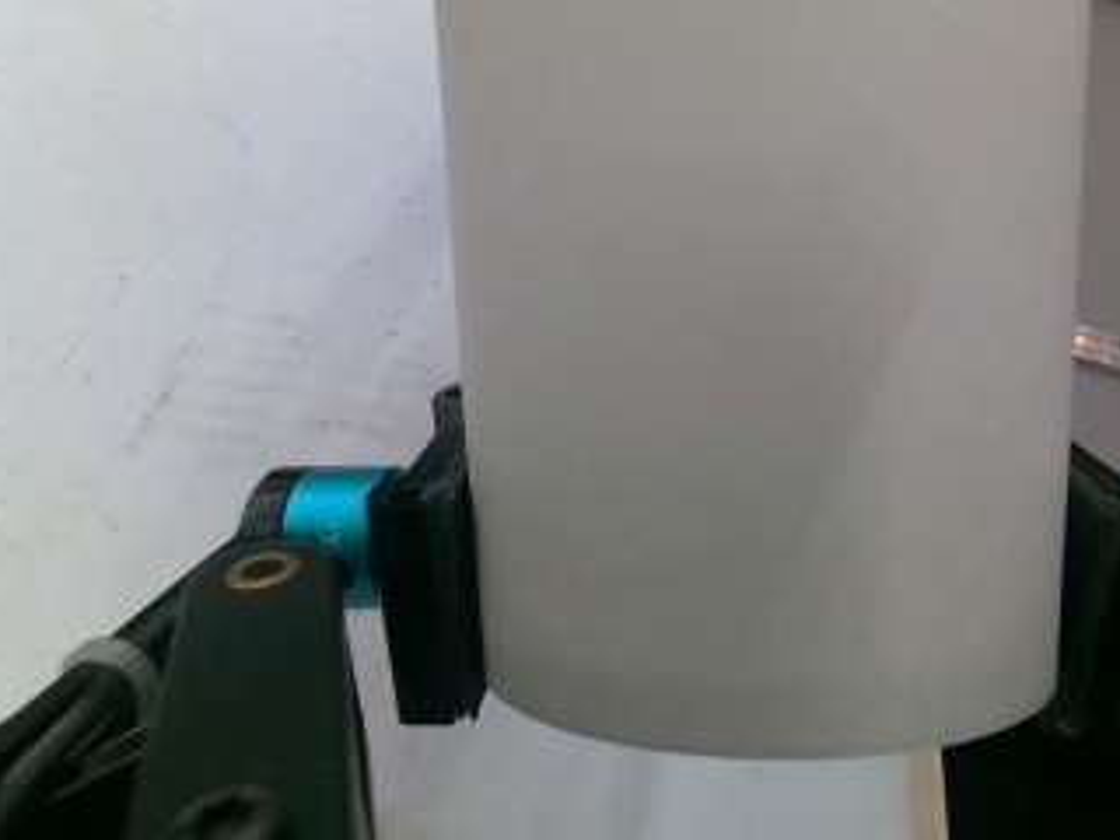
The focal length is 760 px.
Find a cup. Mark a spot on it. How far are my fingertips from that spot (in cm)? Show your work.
Where the fingertips would meet: at (729, 469), depth ≈ 11.4 cm
Cup: at (764, 351), depth ≈ 6.5 cm
Ahead = object depth - fingertip depth = 6.5 - 11.4 = -4.9 cm
Right of the fingertips ≈ -0.1 cm
Down from the fingertips ≈ -1.3 cm
Total distance = sqrt(ahead^2 + right^2 + down^2) = sqrt((-4.9)^2 + (-0.1)^2 + (-1.3)^2) = 5.1 cm
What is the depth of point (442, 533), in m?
0.078
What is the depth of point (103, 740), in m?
0.063
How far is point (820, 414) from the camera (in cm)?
6.6
